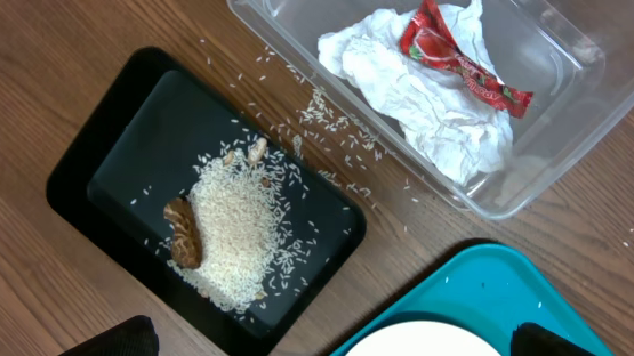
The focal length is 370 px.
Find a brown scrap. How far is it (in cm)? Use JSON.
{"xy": [184, 229], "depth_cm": 36.3}
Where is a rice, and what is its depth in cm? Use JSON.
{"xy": [238, 223], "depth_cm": 37.3}
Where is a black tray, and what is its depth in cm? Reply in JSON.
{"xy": [107, 161], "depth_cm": 38.3}
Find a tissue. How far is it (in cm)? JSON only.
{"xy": [426, 104], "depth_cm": 31.1}
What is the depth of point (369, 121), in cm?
35.2
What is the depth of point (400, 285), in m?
0.365
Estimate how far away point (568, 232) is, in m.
0.349
